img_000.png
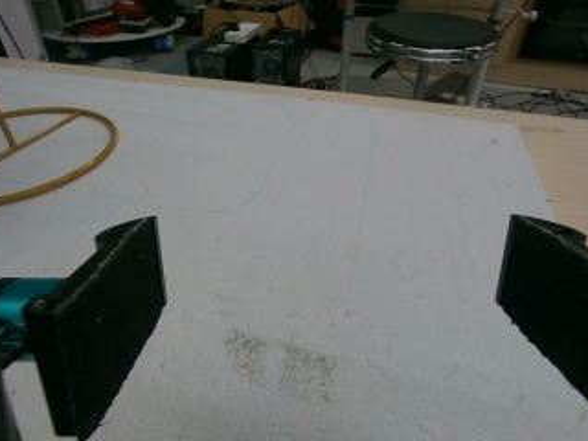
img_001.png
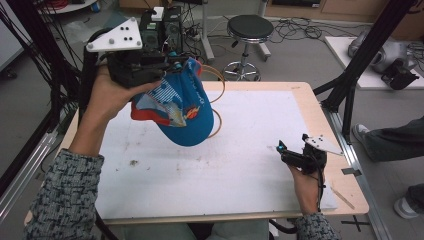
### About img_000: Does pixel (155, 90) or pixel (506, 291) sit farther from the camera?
pixel (155, 90)

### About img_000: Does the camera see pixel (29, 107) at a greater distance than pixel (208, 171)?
yes

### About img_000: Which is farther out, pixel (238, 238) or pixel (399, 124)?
pixel (399, 124)

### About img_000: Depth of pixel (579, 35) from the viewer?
approx. 81.0 inches

